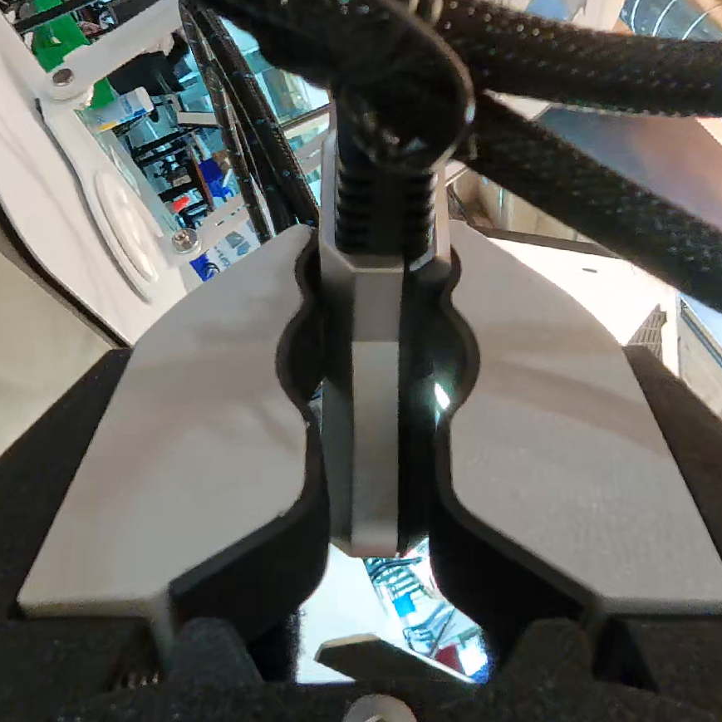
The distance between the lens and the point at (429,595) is 283 centimeters.
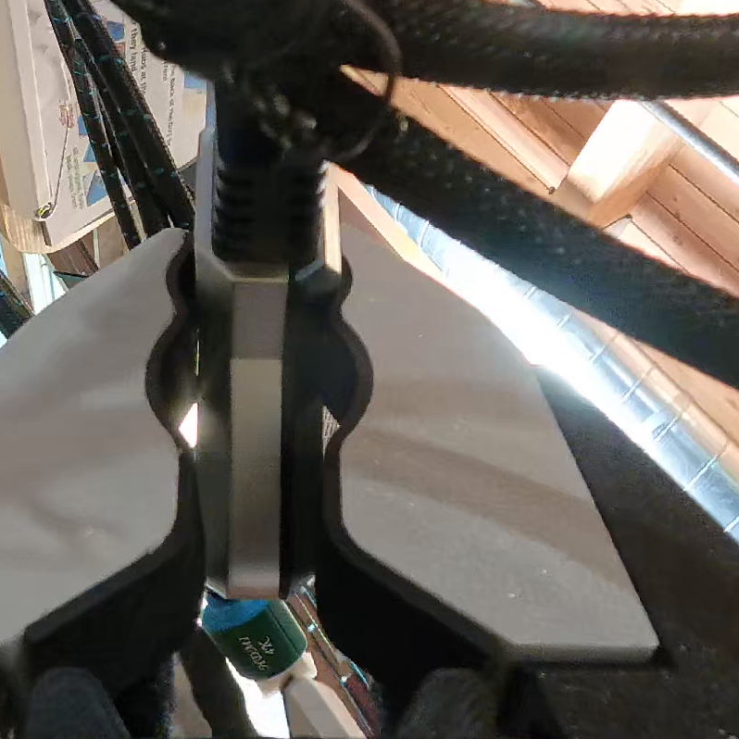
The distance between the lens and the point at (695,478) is 202 centimeters.
